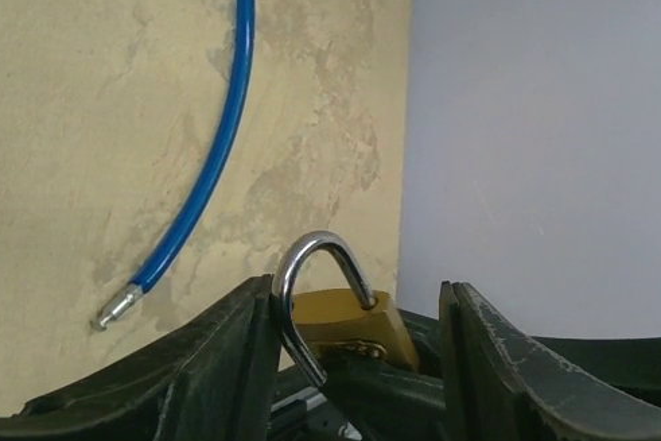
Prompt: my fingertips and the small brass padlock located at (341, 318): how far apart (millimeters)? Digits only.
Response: 14

